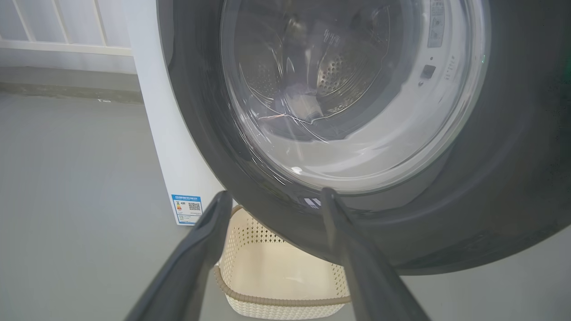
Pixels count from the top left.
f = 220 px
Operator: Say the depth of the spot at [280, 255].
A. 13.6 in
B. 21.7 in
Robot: B
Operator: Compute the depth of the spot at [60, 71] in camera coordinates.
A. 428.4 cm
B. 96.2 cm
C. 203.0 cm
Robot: B
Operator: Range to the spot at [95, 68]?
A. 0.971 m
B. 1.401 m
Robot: A
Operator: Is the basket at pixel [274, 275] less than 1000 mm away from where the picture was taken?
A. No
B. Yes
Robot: B
